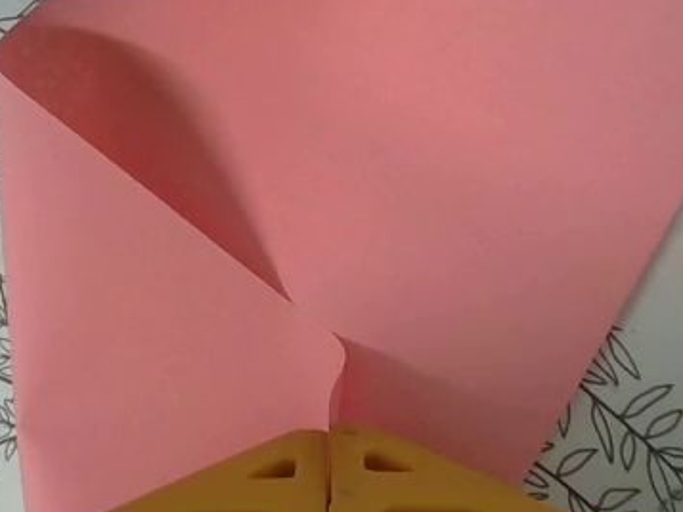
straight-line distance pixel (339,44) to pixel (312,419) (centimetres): 5
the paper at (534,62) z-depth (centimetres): 9
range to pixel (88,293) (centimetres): 11
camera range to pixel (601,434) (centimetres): 9
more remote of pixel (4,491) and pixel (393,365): pixel (4,491)
